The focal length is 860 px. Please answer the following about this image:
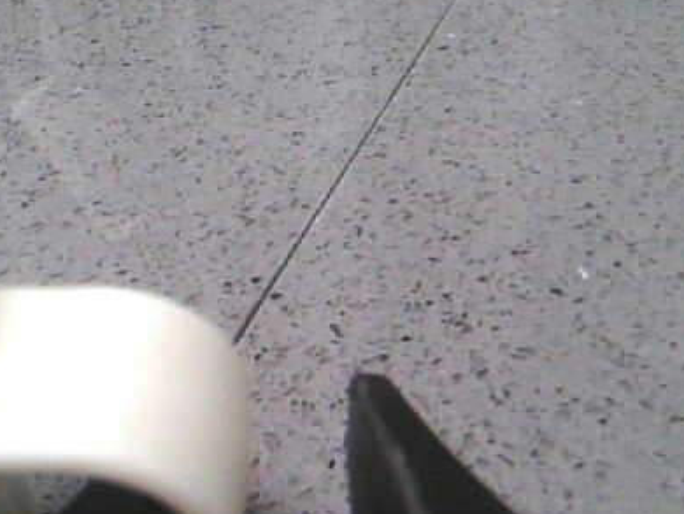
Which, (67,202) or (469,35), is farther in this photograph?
(469,35)

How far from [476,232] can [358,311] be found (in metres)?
0.039

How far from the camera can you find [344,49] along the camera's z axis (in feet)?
0.922

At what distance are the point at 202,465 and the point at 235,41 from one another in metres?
0.242

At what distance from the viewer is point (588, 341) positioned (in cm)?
18.6

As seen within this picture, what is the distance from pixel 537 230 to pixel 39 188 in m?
0.128

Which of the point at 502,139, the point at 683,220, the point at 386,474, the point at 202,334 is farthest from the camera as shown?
the point at 502,139

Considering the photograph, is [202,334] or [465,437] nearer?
[202,334]

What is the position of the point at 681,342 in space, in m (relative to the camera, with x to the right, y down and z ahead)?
(0.068, 0.017, 0.186)

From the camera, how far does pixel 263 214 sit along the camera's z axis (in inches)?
8.51

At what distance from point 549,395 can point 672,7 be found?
0.182 metres

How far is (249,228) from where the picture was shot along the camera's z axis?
0.212 m

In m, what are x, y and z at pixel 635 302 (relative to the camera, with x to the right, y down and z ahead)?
(0.062, 0.009, 0.195)

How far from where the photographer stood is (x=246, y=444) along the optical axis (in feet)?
0.236

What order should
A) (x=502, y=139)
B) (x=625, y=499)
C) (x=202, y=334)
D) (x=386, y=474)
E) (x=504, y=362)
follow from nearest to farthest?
(x=202, y=334), (x=386, y=474), (x=625, y=499), (x=504, y=362), (x=502, y=139)

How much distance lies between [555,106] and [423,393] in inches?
4.56

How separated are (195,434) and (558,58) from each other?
23.7 cm

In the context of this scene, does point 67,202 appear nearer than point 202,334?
No

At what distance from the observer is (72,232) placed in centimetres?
21.0

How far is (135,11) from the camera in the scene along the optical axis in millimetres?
303

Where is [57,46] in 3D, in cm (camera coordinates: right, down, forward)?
(-9.7, -7.2, 28.4)

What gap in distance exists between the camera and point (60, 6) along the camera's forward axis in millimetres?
308

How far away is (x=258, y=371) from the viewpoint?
0.178 m
